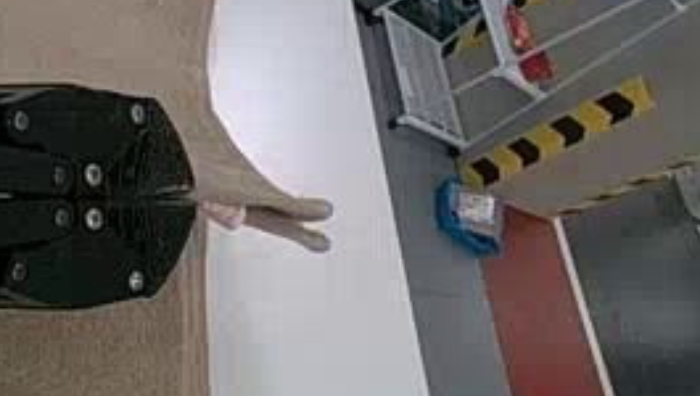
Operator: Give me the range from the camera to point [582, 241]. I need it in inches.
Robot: 127.4
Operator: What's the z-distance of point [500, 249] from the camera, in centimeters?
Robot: 223.2
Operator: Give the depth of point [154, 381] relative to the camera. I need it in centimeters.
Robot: 32.1
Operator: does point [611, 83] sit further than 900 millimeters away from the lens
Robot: yes
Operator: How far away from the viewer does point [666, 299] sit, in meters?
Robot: 4.035
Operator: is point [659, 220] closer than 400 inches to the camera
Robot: yes
